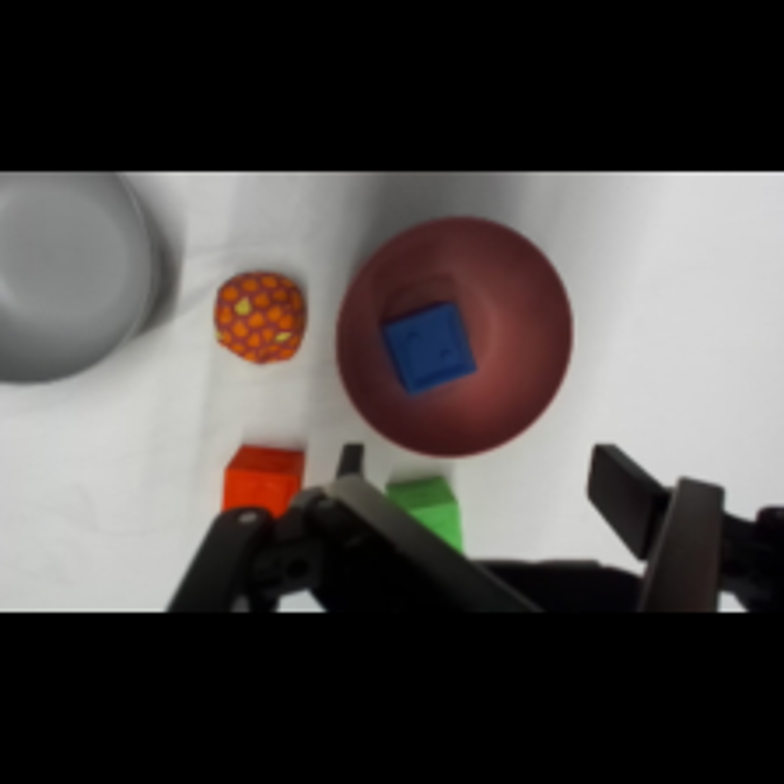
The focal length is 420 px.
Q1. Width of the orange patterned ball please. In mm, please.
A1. 59 millimeters

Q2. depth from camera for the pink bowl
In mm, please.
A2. 344 millimeters

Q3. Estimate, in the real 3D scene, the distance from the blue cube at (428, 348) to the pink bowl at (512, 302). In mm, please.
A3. 81 millimeters

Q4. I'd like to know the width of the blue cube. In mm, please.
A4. 55 millimeters

